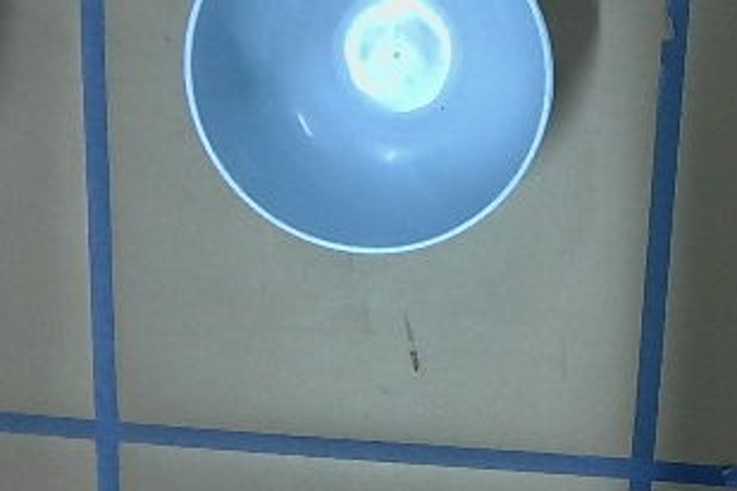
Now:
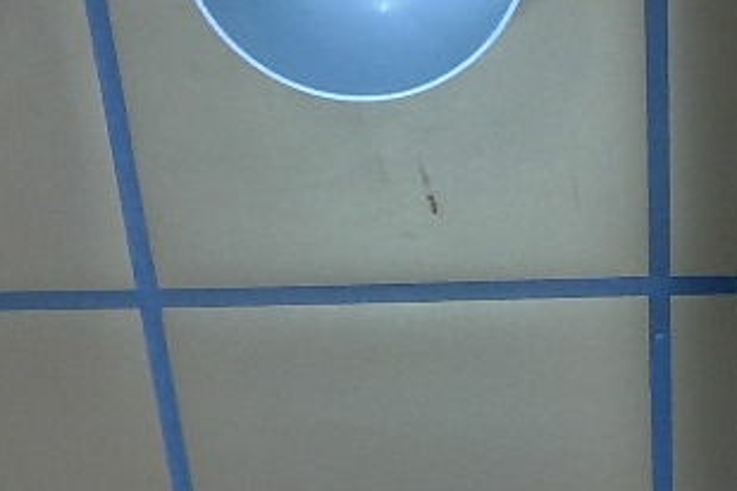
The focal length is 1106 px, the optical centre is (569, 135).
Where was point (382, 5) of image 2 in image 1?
[388, 154]
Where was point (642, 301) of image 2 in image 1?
[622, 484]
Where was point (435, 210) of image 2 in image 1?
[416, 368]
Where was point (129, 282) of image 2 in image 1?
[89, 411]
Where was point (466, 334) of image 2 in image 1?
out of view
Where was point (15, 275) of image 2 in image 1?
out of view
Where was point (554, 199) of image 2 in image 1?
[539, 367]
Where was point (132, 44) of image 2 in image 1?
[126, 166]
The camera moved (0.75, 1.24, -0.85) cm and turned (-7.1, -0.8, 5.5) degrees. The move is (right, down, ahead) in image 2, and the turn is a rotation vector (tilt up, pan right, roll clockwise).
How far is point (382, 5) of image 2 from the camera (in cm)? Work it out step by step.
In image 1: (388, 154)
Lens distortion: small
Corrected for the turn = (388, 154) rotated by (7.1, 0.8, -5.5) degrees = (399, 33)
Shift in y = 33 - 5 = 28 px
Pixels from centre = 33 - 135 = -102 px
Depth = (focal length * move down - pixels from centre * move ahead) / shift = (1106 * 1.24 - (-102) * (-0.85)) / 28 = (1371.44 - 86.7) / 28 = 1284.74 / 28 = 45.9 cm
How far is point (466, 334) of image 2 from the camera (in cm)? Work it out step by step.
In image 1: out of view, so can't triangulate
Depth by eye ~ 52.3 cm
